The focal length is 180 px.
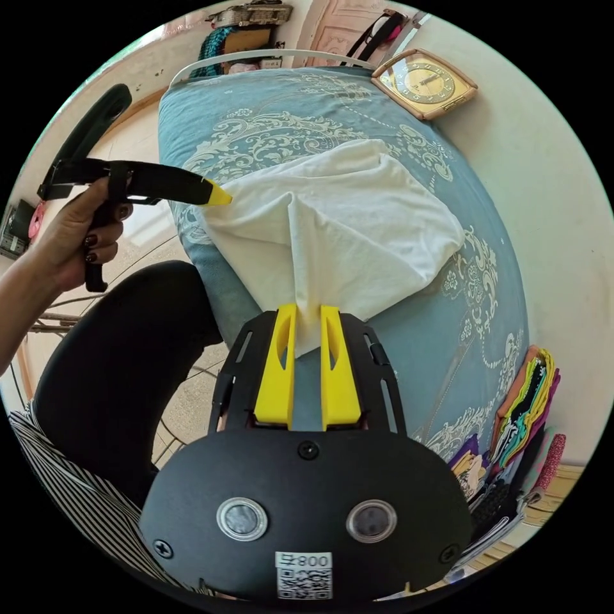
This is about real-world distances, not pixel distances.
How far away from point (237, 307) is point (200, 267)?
100 millimetres

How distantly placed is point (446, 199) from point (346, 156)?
38.3 centimetres

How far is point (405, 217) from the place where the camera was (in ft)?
1.158

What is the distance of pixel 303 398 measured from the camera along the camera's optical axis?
0.913 feet

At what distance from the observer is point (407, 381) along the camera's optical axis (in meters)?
0.333

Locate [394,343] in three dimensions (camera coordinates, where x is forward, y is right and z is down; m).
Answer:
(0.327, 0.165, 0.057)

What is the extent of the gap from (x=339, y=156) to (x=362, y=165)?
6.3 cm

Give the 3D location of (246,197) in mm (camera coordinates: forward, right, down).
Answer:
(259, -108, -199)

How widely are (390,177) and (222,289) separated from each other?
0.467m

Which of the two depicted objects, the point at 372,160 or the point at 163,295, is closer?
the point at 163,295

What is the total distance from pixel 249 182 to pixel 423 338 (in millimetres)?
461

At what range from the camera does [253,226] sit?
24.8 centimetres

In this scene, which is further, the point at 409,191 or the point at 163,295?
the point at 409,191

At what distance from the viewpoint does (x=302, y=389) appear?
279 millimetres

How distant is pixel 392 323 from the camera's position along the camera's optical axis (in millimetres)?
326

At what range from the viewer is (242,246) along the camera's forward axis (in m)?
0.254

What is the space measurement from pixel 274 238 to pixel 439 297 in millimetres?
384

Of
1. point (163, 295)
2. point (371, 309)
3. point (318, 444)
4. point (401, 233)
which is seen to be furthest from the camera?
point (401, 233)

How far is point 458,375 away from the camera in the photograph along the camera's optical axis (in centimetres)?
36.5

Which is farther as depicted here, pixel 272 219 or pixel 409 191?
pixel 409 191

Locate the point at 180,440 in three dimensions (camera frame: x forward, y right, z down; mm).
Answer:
(799, -837, 820)

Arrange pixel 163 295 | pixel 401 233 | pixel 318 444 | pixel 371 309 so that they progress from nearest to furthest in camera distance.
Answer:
pixel 318 444 → pixel 163 295 → pixel 371 309 → pixel 401 233

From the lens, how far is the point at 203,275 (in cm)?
26.3
